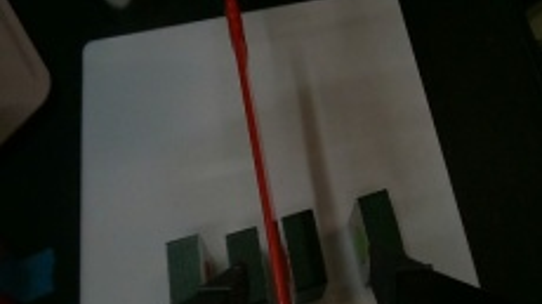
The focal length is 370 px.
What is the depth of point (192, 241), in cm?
20.0
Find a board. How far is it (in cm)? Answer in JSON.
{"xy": [166, 119], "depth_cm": 26.2}
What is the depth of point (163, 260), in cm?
23.3
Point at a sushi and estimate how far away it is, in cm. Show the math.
Pixel: (302, 248)
Edges: (290, 259), (320, 254)
Size in pixels = sqrt((320 - 290)**2 + (259 - 254)**2) = 30 px
Physical size ~ 1.6 cm
Depth = focal length * physical size / size in pixels = 370 * 1.6 / 30 = 19.7 cm
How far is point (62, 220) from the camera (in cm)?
24.1
